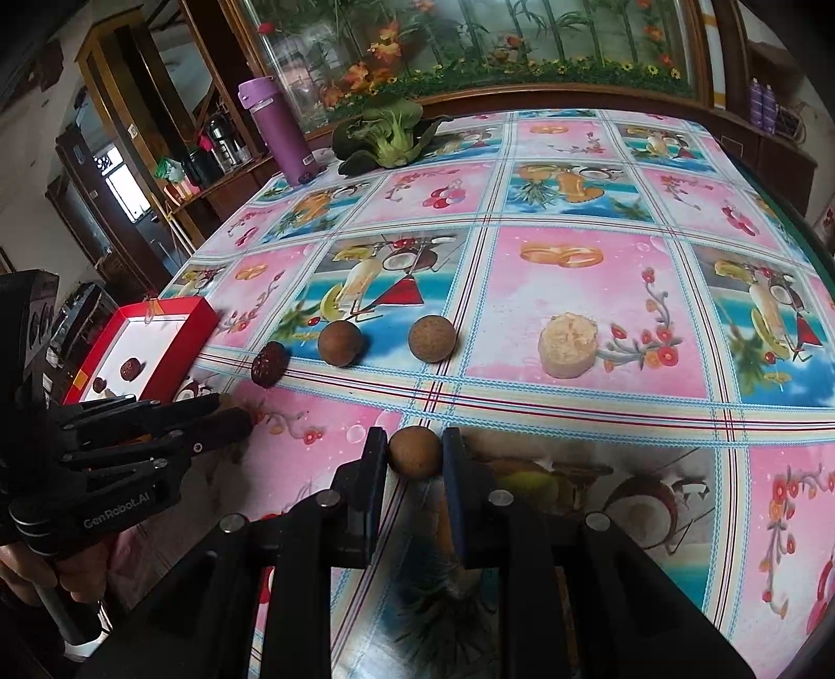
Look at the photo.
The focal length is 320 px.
(1) please estimate depth for the purple bottle at 262,97
Use centimeters. A rough figure will do.
Solution: 34 centimetres
(2) How far is the small brown round fruit at 430,333 from where the picture was taken? Use centimeters. A rough figure will do.
Solution: 15 centimetres
(3) In the real world, how wide is the small brown round fruit at 430,333? Use centimeters. A rough figure will do.
Solution: 2 centimetres
